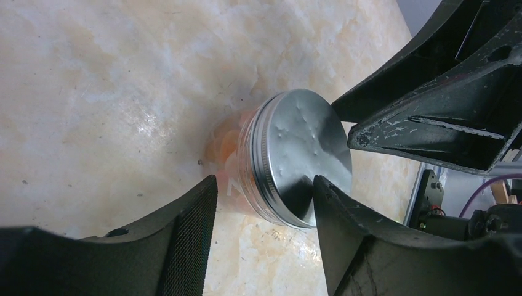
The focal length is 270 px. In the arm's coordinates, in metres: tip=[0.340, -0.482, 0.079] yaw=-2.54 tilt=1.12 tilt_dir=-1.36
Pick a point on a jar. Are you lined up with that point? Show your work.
Jar: at (276, 145)
Spot straight below the gripper: (265, 182)
Error right in the picture ≈ -0.003 m
Error up in the picture ≈ 0.019 m
Picture right, in the arm's axes = (cos(yaw), sin(yaw)) = (cos(-2.54), sin(-2.54)) = (-0.824, -0.566)
Picture up, in the arm's axes = (-sin(yaw), cos(yaw)) = (0.566, -0.824)
Move = error right × picture right + error up × picture up = -0.003 × (-0.824, -0.566) + 0.019 × (0.566, -0.824) = (0.013, -0.014) m
Goal = tip + move = (0.340, -0.482) + (0.013, -0.014) = (0.353, -0.496) m
Distance to move = √(0.013² + (-0.014)²) = 0.019 m
Lined up (within 0.02 m)? 0.019 < 0.02, so yes
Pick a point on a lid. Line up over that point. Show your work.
Lid: at (300, 150)
Spot straight below the gripper: (265, 182)
Error right in the picture ≈ 0.015 m
Error up in the picture ≈ 0.017 m
Picture right, in the arm's axes = (cos(yaw), sin(yaw)) = (cos(-2.54), sin(-2.54)) = (-0.824, -0.566)
Picture up, in the arm's axes = (-sin(yaw), cos(yaw)) = (0.566, -0.824)
Move = error right × picture right + error up × picture up = 0.015 × (-0.824, -0.566) + 0.017 × (0.566, -0.824) = (-0.003, -0.022) m
Goal = tip + move = (0.340, -0.482) + (-0.003, -0.022) = (0.337, -0.504) m
Distance to move = √((-0.003)² + (-0.022)²) = 0.022 m
Lined up already (within 0.02 m)? 0.022 ≥ 0.02, so no
